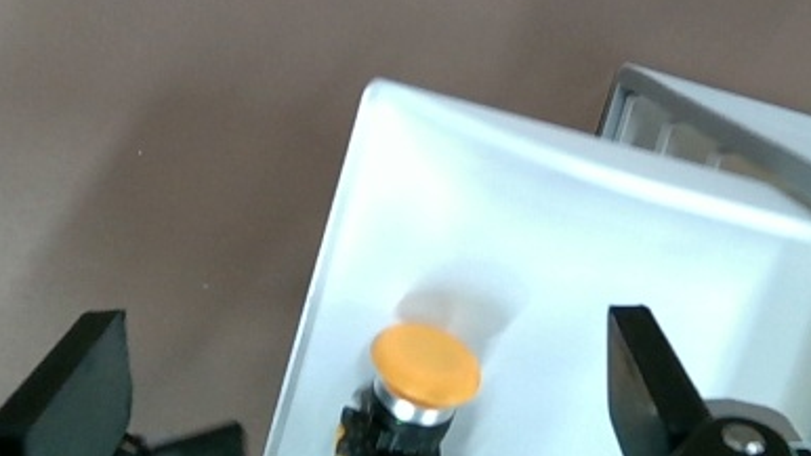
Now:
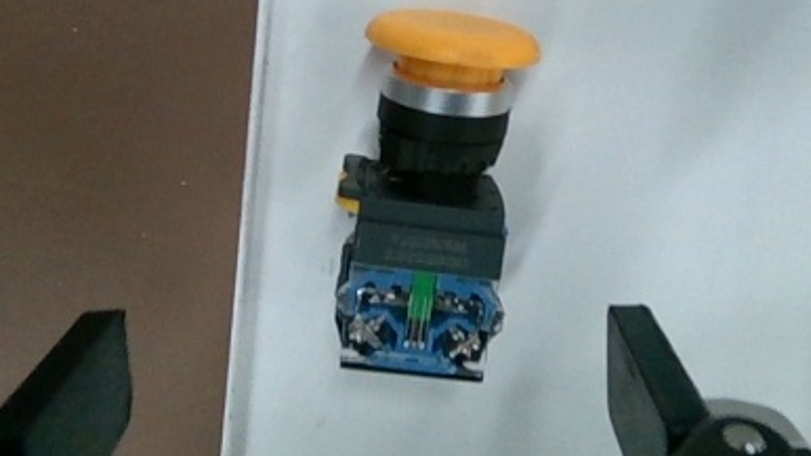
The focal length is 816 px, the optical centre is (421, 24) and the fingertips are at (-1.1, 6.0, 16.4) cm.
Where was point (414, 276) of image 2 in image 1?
out of view
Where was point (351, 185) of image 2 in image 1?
[343, 431]
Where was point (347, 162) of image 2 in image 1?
[344, 413]
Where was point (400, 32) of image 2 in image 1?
[391, 364]
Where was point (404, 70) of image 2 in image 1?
[389, 382]
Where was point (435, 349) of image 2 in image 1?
out of view
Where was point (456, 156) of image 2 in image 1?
[414, 445]
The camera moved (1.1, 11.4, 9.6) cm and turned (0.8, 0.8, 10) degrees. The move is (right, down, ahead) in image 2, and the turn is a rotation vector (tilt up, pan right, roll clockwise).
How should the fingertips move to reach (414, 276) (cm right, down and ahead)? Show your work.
Match in image 1: out of view, so can't triangulate
Depth by eye ≈ 17.1 cm
Right of the camera = (x - centre x) * depth / focal length = (414 - 421) * 17.1 / 816 = -0.1 cm
Down from the camera = (y - centre y) * depth / focal length = (276 - 24) * 17.1 / 816 = 5.3 cm
From the fingertips = (right, down, depth) - fingertips = (-0.1, 5.3, 17.1) - (-1.1, 6.0, 16.4) = (1.0, -0.7, 0.7) cm
Between the fingers? maybe
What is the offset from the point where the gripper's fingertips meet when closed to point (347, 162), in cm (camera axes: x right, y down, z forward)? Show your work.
Match in image 1: (344, 413)
Lens distortion: small
Without the rotation = (344, 413) rotated by (-0.8, -0.8, -10) degrees = (402, 436)
Parallax in y = 436 - 162 = 274 px
Pixels from centre = 436 - 24 = 412 px
Depth = (focal length * move down - pixels from centre * move ahead) / parallax = (816 * 11.4 - 412 * 9.6) / 274 = (9302.4 - 3955.2) / 274 = 5347.2 / 274 = 19.5 cm
Right of the camera = (x - centre x) * depth / focal length = (347 - 421) * 19.5 / 816 = -1.8 cm
Down from the camera = (y - centre y) * depth / focal length = (162 - 24) * 19.5 / 816 = 3.3 cm
From the fingertips = (right, down, depth) - fingertips = (-1.8, 3.3, 19.5) - (-1.1, 6.0, 16.4) = (-0.7, -2.7, 3.1) cm
Between the fingers? no
